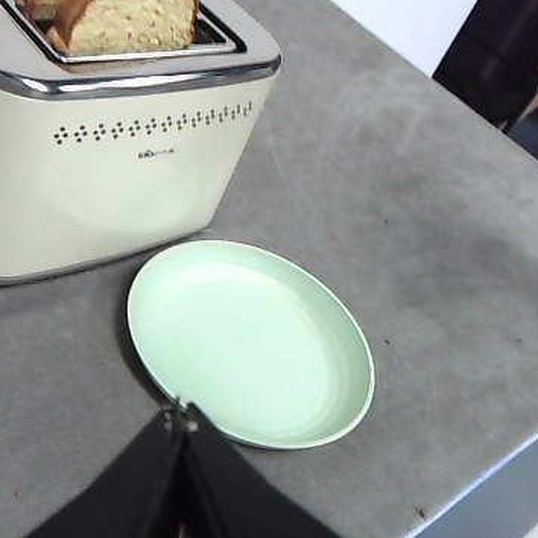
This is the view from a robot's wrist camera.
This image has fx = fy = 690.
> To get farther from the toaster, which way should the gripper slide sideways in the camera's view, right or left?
right
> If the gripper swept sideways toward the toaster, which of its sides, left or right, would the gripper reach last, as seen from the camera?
left
